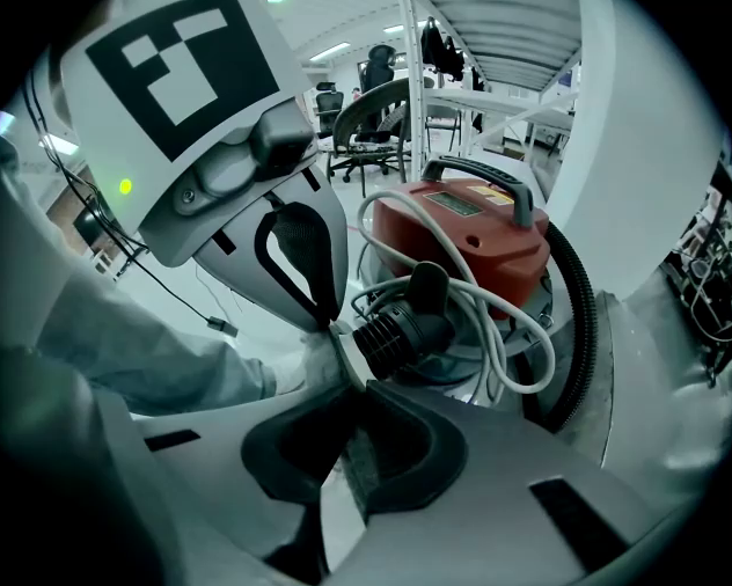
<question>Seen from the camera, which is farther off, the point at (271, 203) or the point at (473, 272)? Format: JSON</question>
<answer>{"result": "point at (473, 272)"}</answer>
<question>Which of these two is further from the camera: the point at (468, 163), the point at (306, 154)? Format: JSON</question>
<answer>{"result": "point at (468, 163)"}</answer>
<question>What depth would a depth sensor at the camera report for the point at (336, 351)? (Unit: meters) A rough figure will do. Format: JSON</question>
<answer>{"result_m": 0.14}</answer>
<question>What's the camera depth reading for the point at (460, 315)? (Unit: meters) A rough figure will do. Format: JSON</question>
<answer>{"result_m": 0.14}</answer>
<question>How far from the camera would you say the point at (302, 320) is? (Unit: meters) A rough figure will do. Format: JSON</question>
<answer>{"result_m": 0.12}</answer>
